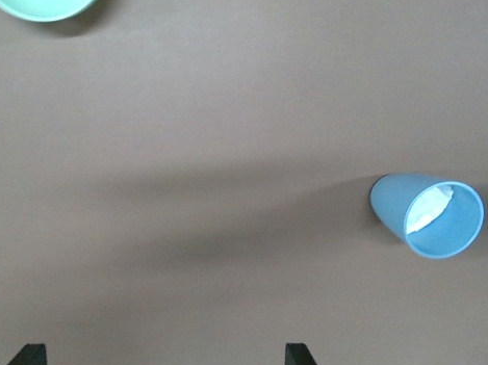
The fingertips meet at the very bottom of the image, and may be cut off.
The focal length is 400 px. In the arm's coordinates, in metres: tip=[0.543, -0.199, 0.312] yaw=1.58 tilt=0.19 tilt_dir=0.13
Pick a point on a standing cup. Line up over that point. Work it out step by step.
Standing cup: at (429, 214)
Where the gripper would land: (177, 177)
Gap right in the image ≈ 0.288 m
Gap up in the image ≈ -0.044 m
Image right, in the arm's axes = (cos(yaw), sin(yaw)) = (cos(1.58), sin(1.58)) = (-0.009, 1.000)
Image up, in the arm's axes = (-sin(yaw), cos(yaw)) = (-1.000, -0.009)
Move = gap right · image right + gap up · image up = 0.288 · (-0.009, 1.000) + (-0.044) · (-1.000, -0.009) = (0.041, 0.288) m
Goal = tip + move = (0.543, -0.199) + (0.041, 0.288) = (0.584, 0.089) m
Distance to move = √(0.041² + 0.288²) = 0.291 m
Lined up already (within 0.02 m)? 0.291 ≥ 0.02, so no
